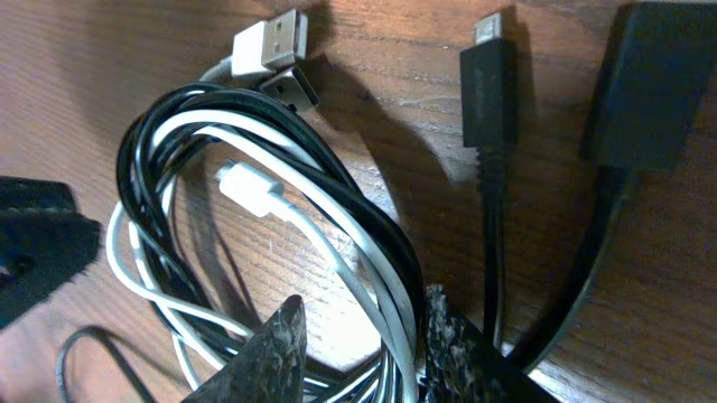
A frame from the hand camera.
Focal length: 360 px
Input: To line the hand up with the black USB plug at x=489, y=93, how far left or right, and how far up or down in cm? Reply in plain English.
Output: You'd go 3 centimeters to the right and 6 centimeters up.
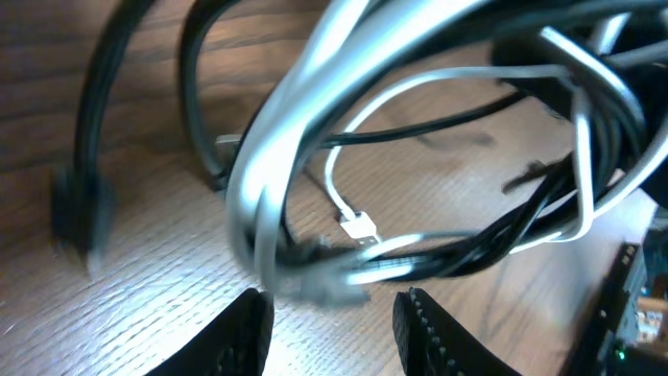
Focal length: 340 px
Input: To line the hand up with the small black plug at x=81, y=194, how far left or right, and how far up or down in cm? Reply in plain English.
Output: You'd go 9 centimeters to the left and 2 centimeters up.
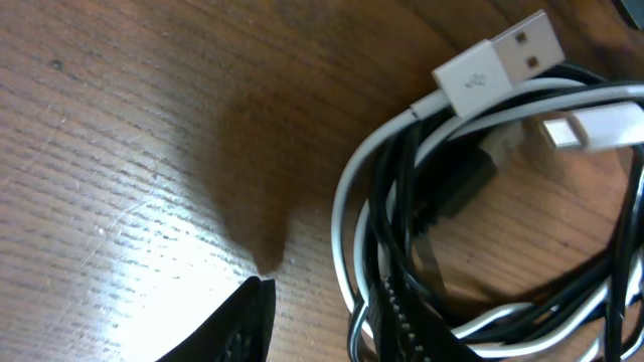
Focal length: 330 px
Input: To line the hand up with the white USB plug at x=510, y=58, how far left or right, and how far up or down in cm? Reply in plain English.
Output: You'd go 5 centimeters to the right and 6 centimeters up.
